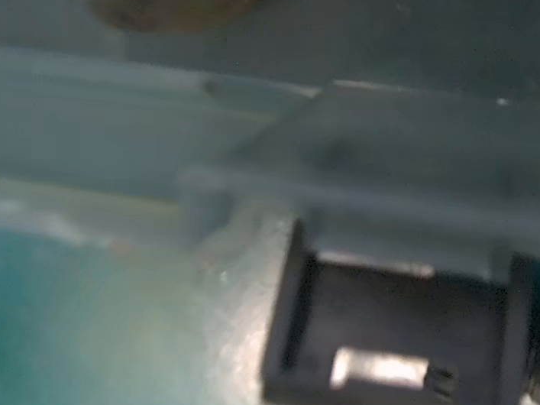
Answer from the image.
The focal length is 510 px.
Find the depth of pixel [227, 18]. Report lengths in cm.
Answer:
8.9 centimetres
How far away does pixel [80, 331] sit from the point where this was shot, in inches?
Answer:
5.1 inches
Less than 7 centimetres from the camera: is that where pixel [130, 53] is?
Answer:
no
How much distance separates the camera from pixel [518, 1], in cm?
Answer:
7.6 centimetres
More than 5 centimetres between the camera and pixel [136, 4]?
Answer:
yes
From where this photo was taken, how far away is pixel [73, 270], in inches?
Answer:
4.9 inches
